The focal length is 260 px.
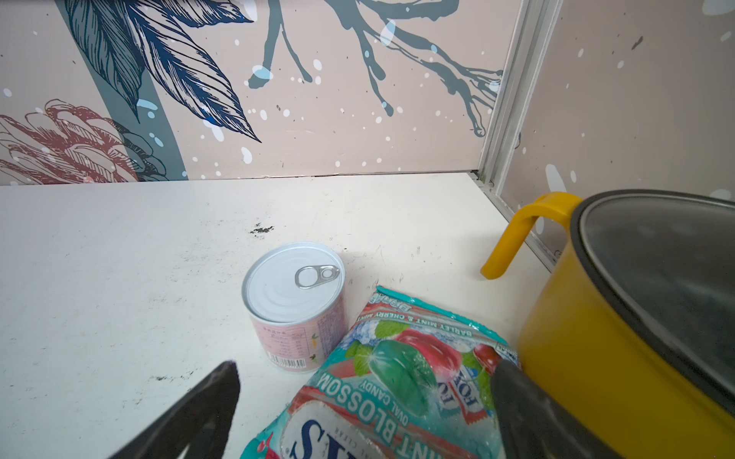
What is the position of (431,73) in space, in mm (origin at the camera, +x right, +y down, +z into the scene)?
(109, -234, 422)

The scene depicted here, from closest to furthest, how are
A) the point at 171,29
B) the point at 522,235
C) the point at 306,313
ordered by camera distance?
1. the point at 306,313
2. the point at 522,235
3. the point at 171,29

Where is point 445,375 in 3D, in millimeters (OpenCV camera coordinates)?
(50, 86, 160)

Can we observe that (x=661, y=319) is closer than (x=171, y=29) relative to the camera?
Yes

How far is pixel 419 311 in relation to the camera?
0.21 metres

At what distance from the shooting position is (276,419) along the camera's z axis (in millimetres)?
165

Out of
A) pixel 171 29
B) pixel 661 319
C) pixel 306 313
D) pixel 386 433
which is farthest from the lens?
pixel 171 29

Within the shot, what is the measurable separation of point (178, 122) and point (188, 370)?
395mm

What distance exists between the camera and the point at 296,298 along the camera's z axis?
0.18 m

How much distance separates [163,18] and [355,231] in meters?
0.39

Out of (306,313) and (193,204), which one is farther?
(193,204)

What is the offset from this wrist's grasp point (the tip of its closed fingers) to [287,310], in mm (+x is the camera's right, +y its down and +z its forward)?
(-52, 1, 76)

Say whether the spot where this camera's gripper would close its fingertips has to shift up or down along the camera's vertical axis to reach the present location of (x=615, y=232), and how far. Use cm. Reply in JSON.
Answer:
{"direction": "up", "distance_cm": 4.8}

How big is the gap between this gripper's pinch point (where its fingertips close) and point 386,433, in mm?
72

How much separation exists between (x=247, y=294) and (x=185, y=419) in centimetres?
12.0

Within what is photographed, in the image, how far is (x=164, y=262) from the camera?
0.29 meters

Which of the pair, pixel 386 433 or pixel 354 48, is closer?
pixel 386 433

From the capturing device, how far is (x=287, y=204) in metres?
0.39

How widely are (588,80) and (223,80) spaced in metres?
0.50

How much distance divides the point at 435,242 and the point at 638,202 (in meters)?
0.18

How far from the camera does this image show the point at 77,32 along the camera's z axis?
362 mm

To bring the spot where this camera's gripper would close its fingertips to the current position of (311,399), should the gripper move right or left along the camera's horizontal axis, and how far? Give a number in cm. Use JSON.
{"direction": "left", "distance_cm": 3.4}

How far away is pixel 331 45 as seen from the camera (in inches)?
15.51

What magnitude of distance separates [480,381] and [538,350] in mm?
42

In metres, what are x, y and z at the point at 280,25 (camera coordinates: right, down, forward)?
(-0.124, -0.275, 0.377)

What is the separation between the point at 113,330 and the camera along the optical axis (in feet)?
0.74

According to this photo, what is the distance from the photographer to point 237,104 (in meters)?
0.43
